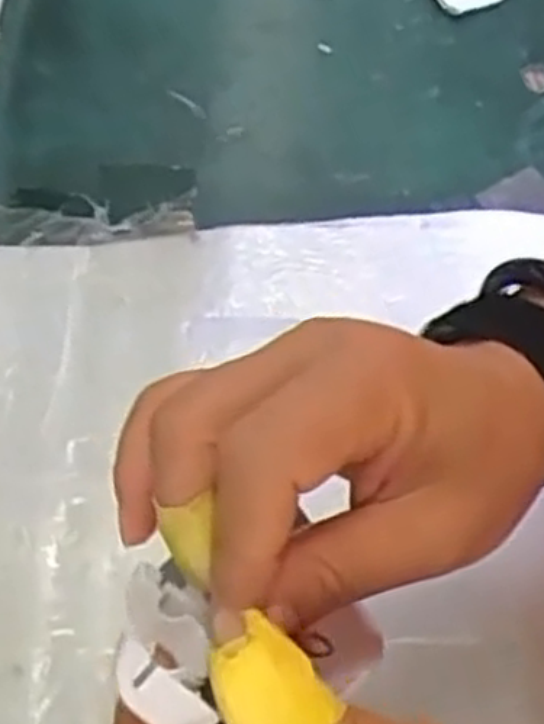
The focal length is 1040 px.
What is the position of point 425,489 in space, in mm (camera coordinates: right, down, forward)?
(38, 31, 263)

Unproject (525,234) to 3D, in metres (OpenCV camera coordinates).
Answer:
(0.135, -0.068, 0.549)

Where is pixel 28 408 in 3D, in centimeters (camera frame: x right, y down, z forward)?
(-11.5, 2.1, 49.5)

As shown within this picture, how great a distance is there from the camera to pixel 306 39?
2.090 feet

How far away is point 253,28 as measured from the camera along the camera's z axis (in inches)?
25.21

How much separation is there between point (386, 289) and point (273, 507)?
1.035ft

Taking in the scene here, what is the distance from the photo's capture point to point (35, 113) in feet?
1.933

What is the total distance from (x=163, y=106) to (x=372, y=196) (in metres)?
0.135

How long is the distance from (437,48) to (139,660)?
0.521 meters

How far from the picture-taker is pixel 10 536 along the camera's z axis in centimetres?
46.4

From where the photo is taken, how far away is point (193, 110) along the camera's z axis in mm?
604

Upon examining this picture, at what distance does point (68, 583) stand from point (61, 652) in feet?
0.094

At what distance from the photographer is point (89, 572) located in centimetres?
46.1

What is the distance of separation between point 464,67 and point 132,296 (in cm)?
27.2

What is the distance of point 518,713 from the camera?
447mm

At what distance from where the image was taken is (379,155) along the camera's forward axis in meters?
0.603

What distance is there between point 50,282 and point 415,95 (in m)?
0.255

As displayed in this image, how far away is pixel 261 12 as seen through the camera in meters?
0.650
